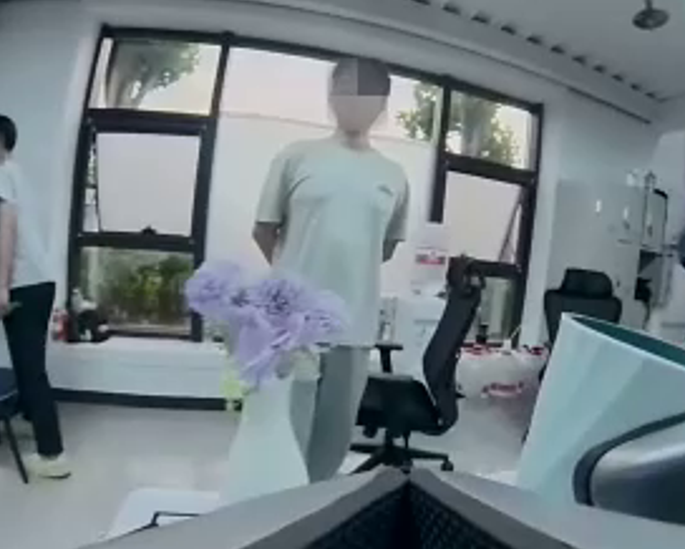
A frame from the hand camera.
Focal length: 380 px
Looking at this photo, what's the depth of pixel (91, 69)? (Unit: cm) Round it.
233 cm
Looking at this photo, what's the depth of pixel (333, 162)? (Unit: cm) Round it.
112 cm
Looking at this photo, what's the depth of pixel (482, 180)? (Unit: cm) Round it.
293 cm
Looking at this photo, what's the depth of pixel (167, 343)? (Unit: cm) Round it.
251 cm
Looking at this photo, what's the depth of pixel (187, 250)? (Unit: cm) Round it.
263 cm
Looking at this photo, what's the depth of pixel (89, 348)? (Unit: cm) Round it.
226 cm
